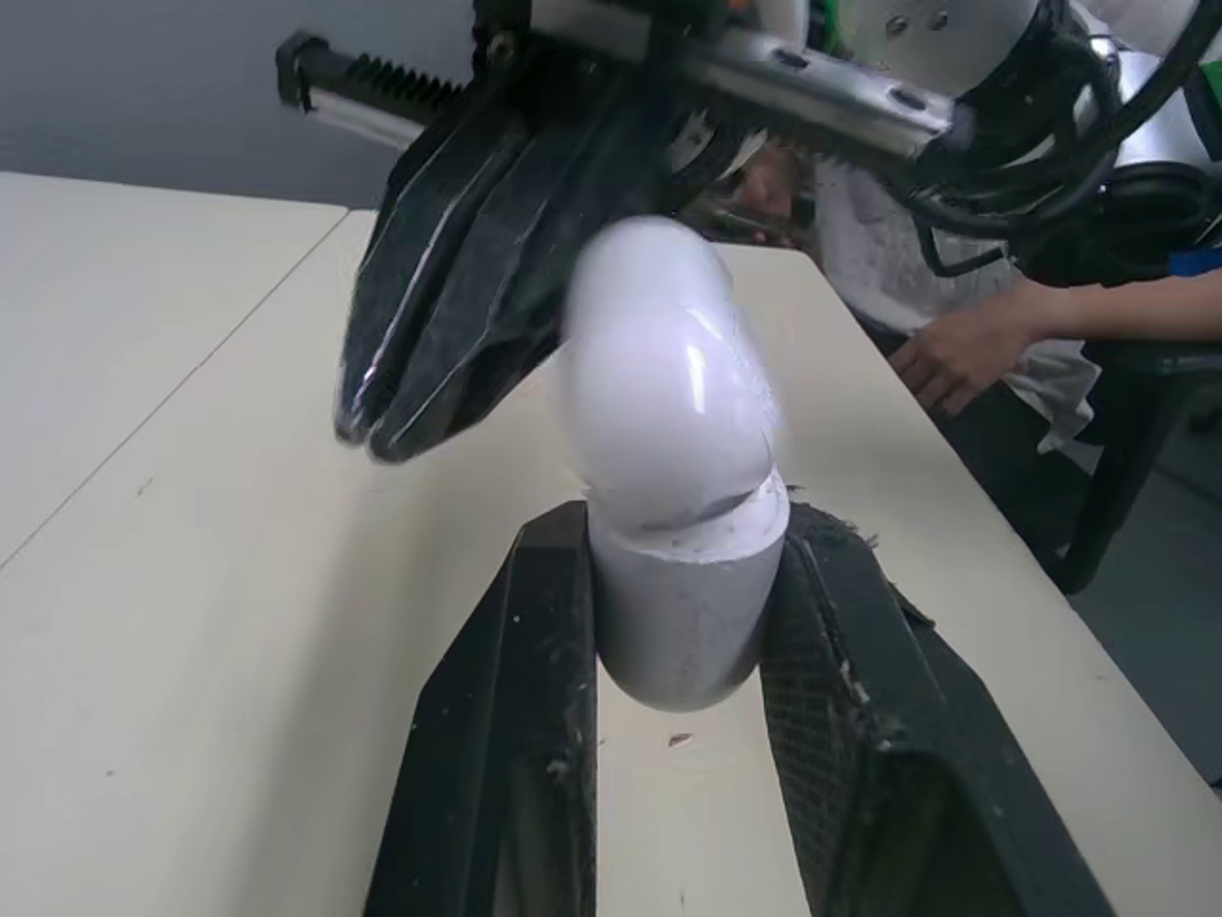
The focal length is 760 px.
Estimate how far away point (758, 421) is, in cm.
6.8
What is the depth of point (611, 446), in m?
0.07
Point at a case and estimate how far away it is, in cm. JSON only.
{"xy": [673, 480], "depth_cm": 6.6}
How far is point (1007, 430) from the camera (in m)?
0.91
